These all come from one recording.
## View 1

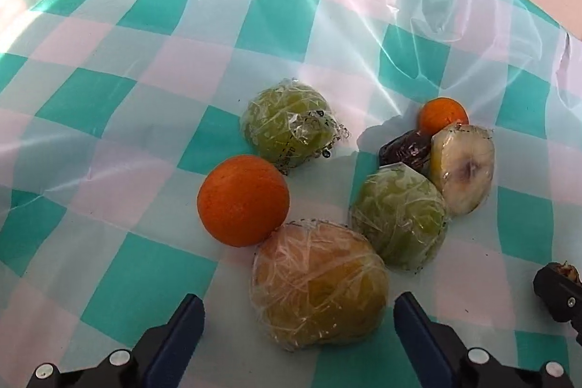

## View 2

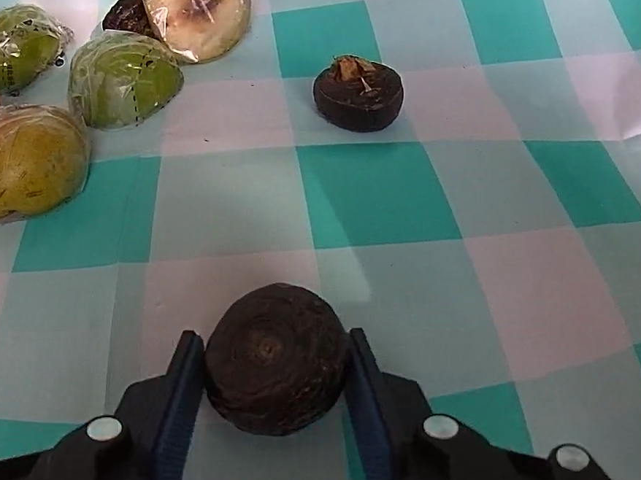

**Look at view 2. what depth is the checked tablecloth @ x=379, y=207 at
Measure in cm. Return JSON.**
{"value_cm": 16.7}

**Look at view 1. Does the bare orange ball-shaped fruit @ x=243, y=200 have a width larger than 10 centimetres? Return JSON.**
{"value": false}

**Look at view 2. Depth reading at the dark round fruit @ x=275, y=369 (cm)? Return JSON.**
{"value_cm": 10.5}

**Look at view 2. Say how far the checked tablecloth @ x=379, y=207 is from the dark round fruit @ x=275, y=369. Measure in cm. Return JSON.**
{"value_cm": 8.5}

